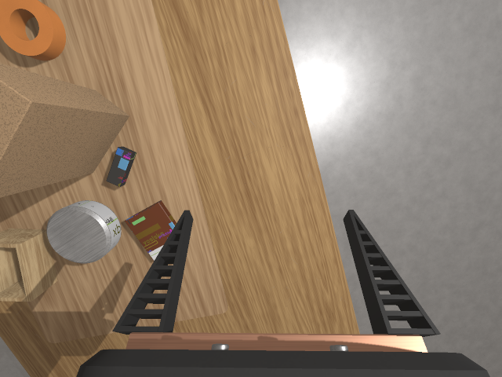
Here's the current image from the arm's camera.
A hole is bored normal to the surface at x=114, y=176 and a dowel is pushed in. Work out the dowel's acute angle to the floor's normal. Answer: approximately 0 degrees
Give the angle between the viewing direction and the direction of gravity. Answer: approximately 14 degrees
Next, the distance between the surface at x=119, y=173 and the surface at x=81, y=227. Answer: approximately 3 inches
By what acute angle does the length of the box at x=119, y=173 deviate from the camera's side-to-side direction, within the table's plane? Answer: approximately 64 degrees
